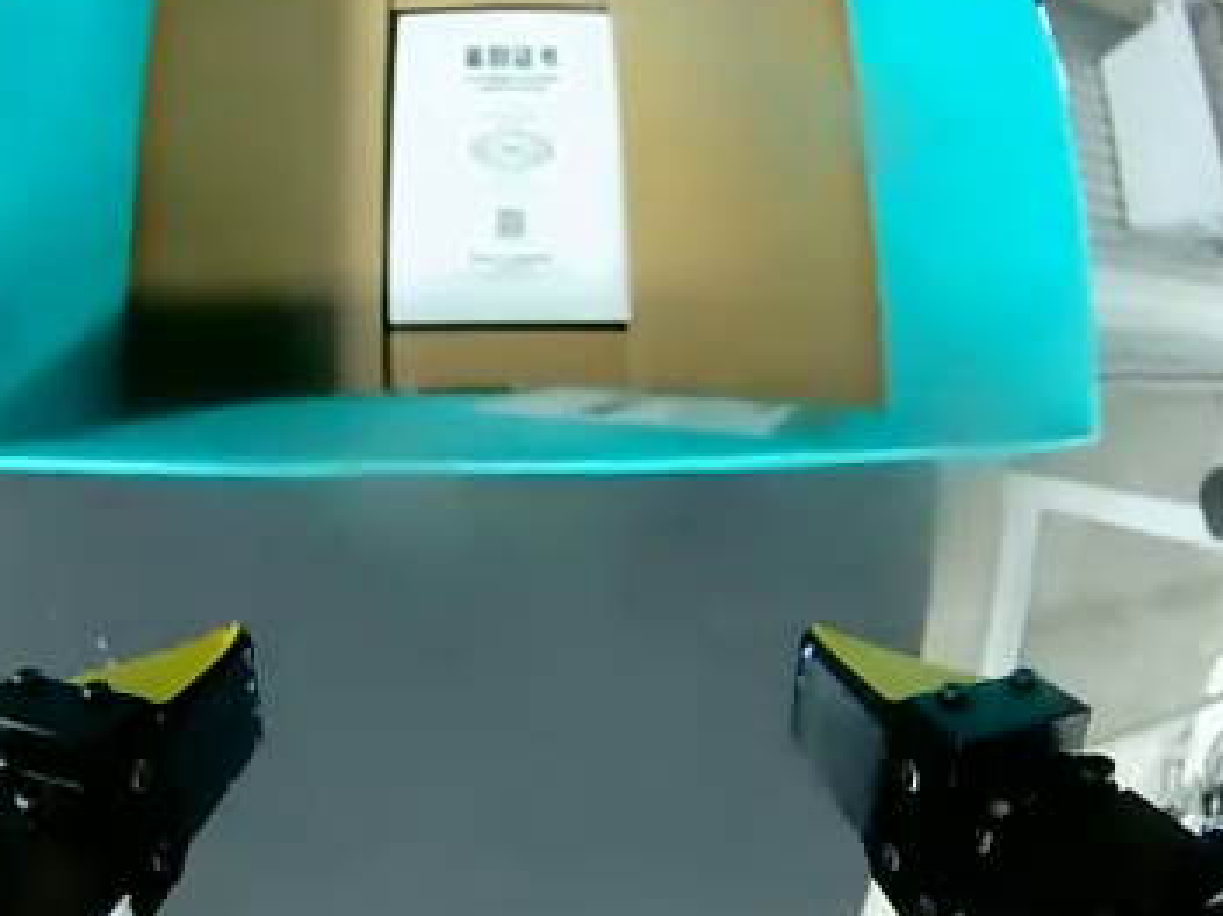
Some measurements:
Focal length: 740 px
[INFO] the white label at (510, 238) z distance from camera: 346 mm
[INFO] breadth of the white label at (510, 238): 112 mm
